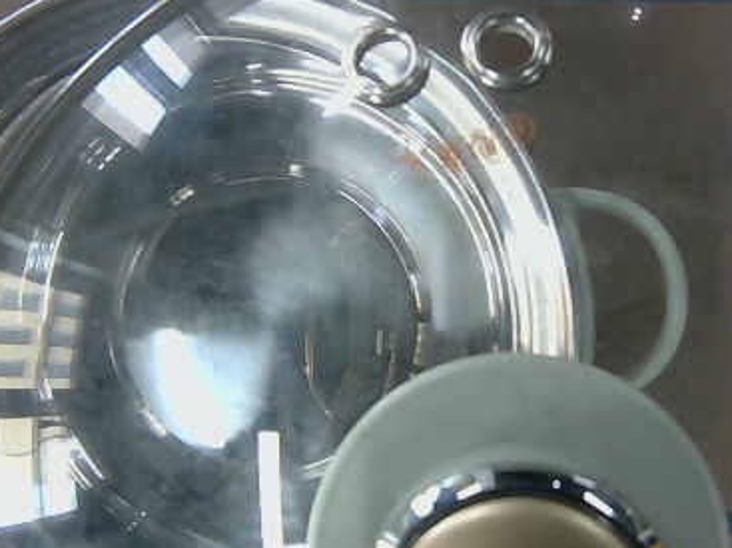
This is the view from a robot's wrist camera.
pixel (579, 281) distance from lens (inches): 11
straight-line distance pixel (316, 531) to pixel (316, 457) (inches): 5
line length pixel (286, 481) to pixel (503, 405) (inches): 5
